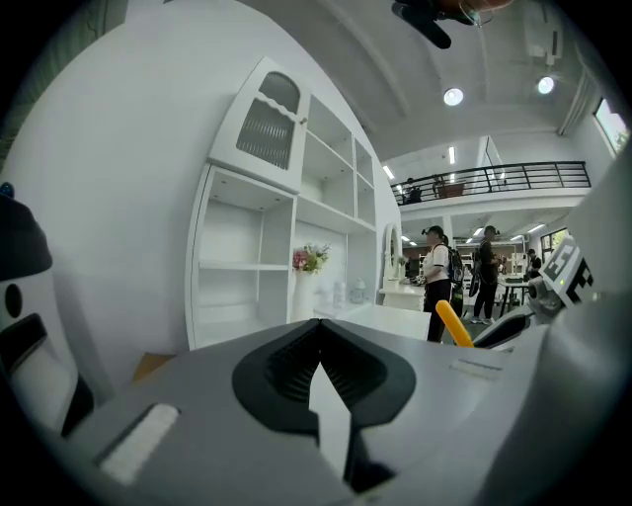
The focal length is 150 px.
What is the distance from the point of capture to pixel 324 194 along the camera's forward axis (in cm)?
91.7

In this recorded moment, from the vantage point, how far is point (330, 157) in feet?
2.275

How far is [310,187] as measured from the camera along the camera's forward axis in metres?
0.861

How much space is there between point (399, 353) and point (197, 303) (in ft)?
1.268

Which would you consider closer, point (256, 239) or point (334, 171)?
point (256, 239)

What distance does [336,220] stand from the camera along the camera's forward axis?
781 mm

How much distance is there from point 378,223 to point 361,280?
38.28 inches

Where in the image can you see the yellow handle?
(455, 324)

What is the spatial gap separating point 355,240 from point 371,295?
409 mm

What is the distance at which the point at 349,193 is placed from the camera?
0.795 meters

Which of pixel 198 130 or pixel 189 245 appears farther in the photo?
pixel 198 130

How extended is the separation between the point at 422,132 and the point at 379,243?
485.4 cm

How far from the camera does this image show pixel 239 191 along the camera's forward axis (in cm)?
42.1

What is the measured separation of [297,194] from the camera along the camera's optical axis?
0.484 m

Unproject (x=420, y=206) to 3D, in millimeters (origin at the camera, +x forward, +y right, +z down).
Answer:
(3648, 2902, -1266)

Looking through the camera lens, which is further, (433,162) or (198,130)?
(433,162)

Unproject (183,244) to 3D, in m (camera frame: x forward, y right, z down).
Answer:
(0.415, -0.466, -0.021)

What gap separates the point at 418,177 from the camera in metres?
4.340
